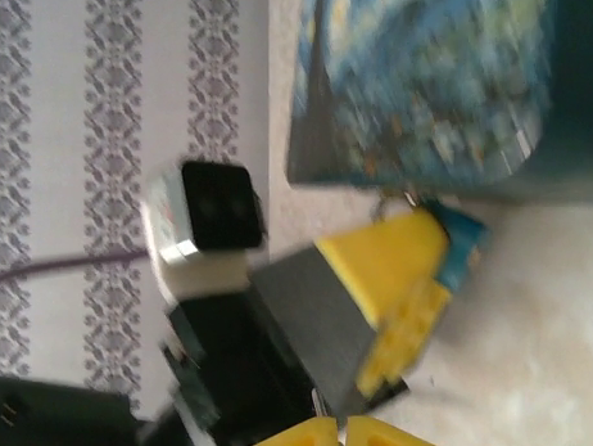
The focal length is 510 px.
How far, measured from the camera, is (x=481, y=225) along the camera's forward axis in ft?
0.52

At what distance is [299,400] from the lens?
0.18 metres

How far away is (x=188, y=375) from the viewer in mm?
171

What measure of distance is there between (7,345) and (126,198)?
0.24 m

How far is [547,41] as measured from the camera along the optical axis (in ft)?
0.26

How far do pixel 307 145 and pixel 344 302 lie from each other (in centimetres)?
8.2

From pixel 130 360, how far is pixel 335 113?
613 millimetres

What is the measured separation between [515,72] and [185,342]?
0.14m

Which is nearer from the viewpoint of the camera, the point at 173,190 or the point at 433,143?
the point at 433,143

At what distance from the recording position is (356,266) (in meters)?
0.16

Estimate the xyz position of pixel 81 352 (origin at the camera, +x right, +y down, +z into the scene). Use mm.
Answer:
(-284, 173, 685)

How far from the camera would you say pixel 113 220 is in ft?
2.31

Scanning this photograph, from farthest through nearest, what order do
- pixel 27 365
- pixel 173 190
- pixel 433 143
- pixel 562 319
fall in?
1. pixel 27 365
2. pixel 173 190
3. pixel 562 319
4. pixel 433 143

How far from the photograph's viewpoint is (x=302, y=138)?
0.22 meters

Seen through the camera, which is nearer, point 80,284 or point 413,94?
point 413,94

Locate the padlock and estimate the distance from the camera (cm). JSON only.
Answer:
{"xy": [466, 238], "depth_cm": 15.8}

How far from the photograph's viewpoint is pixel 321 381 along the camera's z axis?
0.16m

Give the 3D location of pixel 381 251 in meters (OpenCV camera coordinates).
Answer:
(0.027, 0.009, 0.159)
